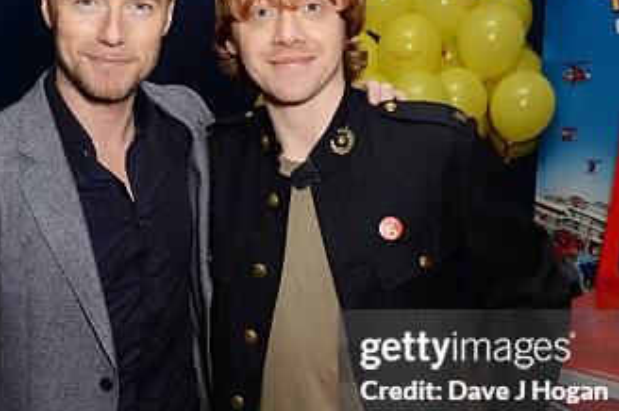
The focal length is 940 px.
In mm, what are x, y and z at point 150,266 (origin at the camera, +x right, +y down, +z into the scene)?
(-243, 94, 1414)

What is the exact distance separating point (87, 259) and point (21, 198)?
125 mm

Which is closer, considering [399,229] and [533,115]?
[399,229]

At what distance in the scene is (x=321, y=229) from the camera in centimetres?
141

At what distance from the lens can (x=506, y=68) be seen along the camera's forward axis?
2.89 meters

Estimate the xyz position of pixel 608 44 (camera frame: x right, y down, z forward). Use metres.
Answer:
(0.94, -0.51, 3.08)

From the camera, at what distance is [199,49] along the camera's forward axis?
4075mm

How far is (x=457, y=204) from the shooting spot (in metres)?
1.42

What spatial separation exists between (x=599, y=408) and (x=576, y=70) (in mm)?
1306

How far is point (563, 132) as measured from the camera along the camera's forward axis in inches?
126

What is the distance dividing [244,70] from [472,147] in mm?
394

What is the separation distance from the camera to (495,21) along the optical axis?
2808mm

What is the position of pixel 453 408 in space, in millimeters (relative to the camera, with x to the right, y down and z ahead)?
(228, 322, 1499)

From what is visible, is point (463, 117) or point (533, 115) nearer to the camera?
point (463, 117)

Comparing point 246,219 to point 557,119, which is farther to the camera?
point 557,119

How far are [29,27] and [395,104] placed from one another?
327 centimetres

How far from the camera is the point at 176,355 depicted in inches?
58.4

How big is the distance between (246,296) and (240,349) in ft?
0.27

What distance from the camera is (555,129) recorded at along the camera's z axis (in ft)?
10.5

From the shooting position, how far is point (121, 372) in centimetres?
139

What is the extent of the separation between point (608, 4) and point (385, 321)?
202 cm
